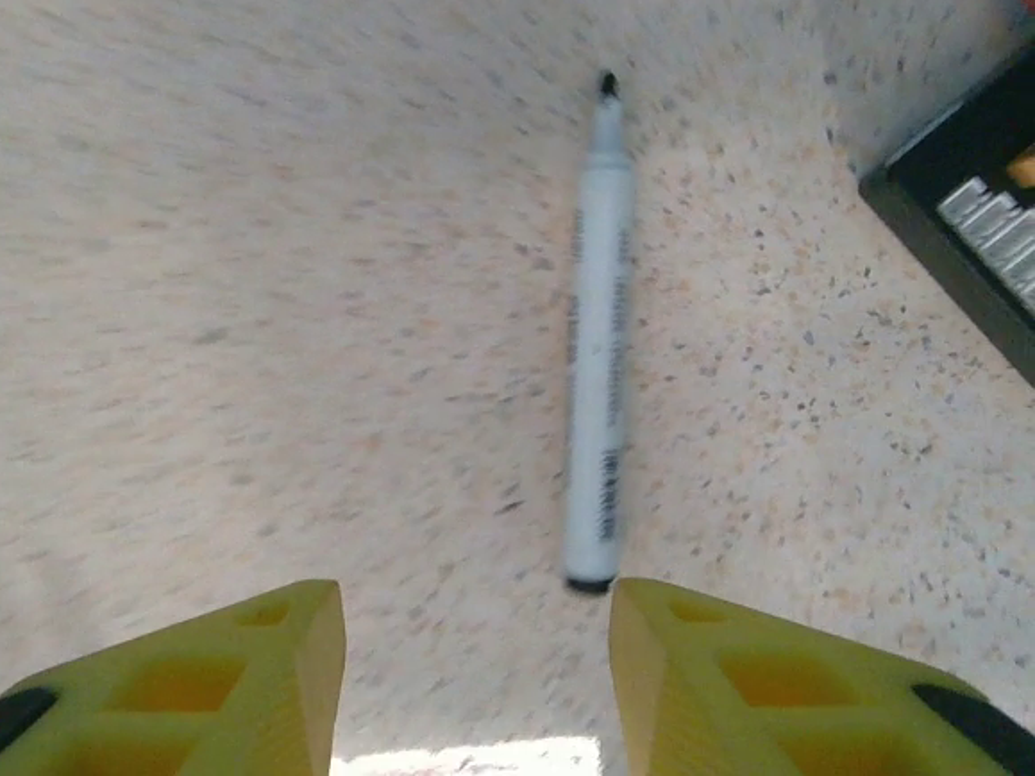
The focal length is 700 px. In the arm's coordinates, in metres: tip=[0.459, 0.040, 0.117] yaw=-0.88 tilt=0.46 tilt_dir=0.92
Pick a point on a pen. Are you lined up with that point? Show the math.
Pen: at (596, 435)
Going straight down, the gripper lands at: (517, 471)
Error right in the picture ≈ 0.022 m
Error up in the picture ≈ 0.012 m
Picture right, in the arm's axes = (cos(yaw), sin(yaw)) = (cos(-0.88), sin(-0.88)) = (0.637, -0.771)
Picture up, in the arm's axes = (-sin(yaw), cos(yaw)) = (0.771, 0.637)
Move = error right × picture right + error up × picture up = 0.022 × (0.637, -0.771) + 0.012 × (0.771, 0.637) = (0.023, -0.009) m
Target = tip + move = (0.459, 0.040) + (0.023, -0.009) = (0.482, 0.031) m
Distance to move = √(0.023² + (-0.009)²) = 0.025 m
Lined up (within 0.02 m)? 0.025 ≥ 0.02, so no
